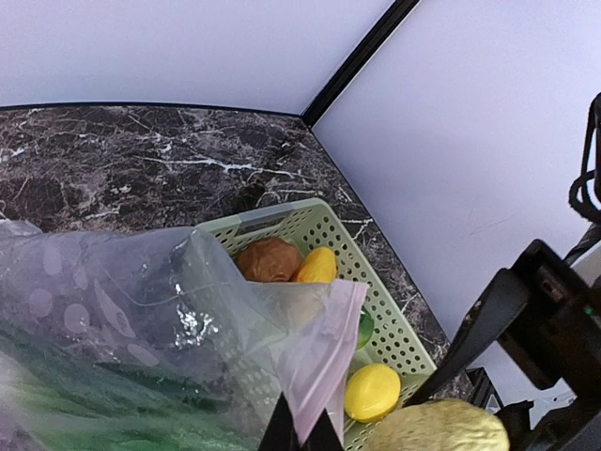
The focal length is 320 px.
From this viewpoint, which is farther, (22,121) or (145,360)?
(22,121)

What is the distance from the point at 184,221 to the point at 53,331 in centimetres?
21.4

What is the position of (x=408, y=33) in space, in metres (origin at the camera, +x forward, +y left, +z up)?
(0.589, -0.255, 0.423)

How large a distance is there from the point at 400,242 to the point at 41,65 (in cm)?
74.2

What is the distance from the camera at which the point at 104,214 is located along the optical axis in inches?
12.95

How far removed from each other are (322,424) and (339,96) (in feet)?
2.513

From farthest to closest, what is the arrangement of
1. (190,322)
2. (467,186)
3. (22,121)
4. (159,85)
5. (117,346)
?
(467,186) > (159,85) > (22,121) > (190,322) > (117,346)

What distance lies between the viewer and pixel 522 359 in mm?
141

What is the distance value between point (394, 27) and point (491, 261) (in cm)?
54.0

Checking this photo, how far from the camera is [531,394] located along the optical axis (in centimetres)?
50.0

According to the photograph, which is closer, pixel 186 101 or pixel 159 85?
pixel 159 85

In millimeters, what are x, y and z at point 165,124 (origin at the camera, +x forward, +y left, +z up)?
(470, 202, 162)

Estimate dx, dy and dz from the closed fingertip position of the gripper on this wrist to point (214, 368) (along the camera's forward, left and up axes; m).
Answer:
(0.158, 0.069, -0.067)

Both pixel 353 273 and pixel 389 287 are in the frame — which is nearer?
pixel 353 273

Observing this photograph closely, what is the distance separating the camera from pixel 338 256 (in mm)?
429

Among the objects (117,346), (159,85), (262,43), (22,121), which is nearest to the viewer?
(117,346)

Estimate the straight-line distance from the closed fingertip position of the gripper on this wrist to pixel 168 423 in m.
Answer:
0.183

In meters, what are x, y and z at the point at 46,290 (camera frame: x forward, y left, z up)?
(0.222, 0.216, -0.056)

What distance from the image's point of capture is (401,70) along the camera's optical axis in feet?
2.033

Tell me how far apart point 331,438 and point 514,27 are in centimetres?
70.9

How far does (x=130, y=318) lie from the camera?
0.249 metres

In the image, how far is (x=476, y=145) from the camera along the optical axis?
541mm

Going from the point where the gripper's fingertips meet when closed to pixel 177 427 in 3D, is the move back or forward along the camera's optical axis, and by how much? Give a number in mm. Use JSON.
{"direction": "forward", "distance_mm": 116}

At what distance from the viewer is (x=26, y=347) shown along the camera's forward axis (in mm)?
190

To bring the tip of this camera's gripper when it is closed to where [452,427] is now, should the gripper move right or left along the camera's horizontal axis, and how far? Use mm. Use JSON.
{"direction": "right", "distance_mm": 60}

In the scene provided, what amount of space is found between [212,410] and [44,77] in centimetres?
47.7

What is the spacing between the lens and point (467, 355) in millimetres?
118
